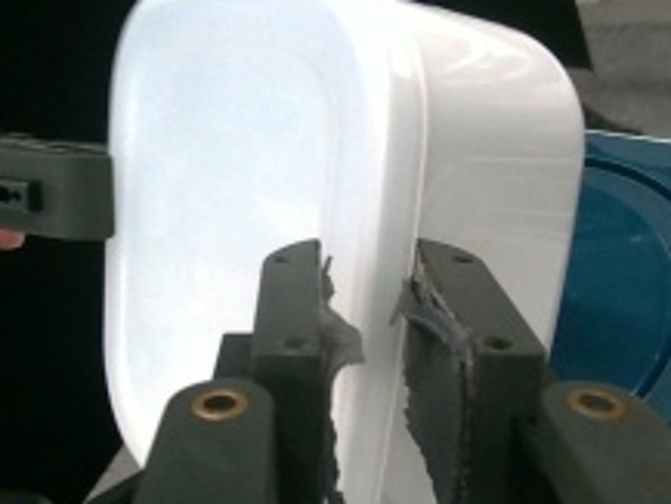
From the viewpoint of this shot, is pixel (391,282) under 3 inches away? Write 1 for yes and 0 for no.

0

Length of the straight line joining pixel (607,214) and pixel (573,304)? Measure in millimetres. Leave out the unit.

32

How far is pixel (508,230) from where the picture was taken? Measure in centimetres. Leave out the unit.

15.1

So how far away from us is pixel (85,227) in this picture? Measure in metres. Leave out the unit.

0.190

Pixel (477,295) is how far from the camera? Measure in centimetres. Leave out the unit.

8.9

